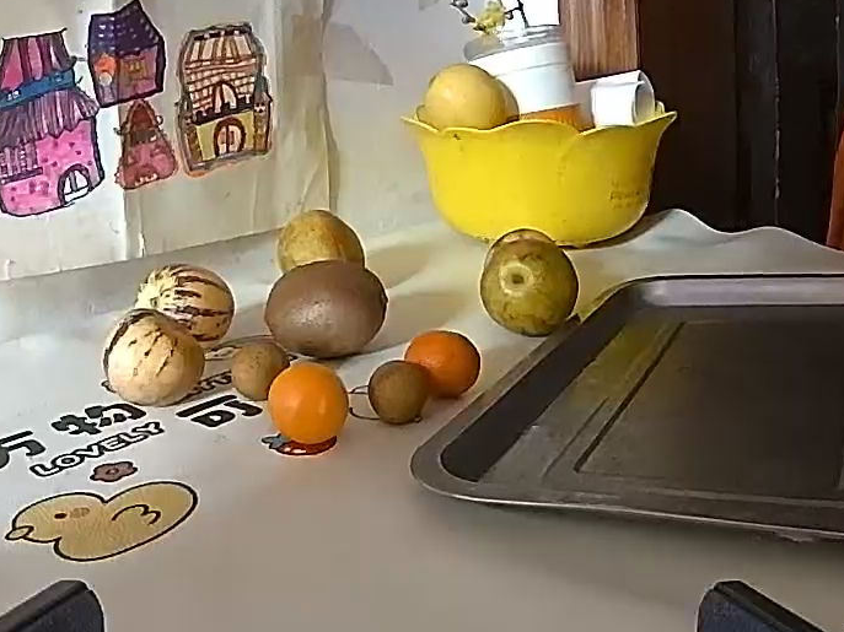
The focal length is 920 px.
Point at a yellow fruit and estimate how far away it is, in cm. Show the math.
Pixel: (467, 96)
Edges: (425, 96), (510, 96)
Span in the image = 510 - 425 = 85 px
Real span ≈ 5.9 cm
Distance from the camera = focal length · real span / span in the image = 920 · 5.9 / 85 = 63.9 cm
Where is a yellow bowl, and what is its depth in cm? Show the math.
Pixel: (570, 184)
Edges: (429, 183), (651, 179)
Span in the image = √((651 - 429)² + (183 - 179)²) = 222 px
Real span ≈ 16.4 cm
Distance from the camera = focal length · real span / span in the image = 920 · 16.4 / 222 = 68.0 cm
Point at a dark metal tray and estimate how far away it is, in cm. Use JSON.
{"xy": [795, 405], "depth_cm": 36.2}
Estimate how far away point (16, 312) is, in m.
0.532
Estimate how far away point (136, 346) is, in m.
0.401
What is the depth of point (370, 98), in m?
0.712
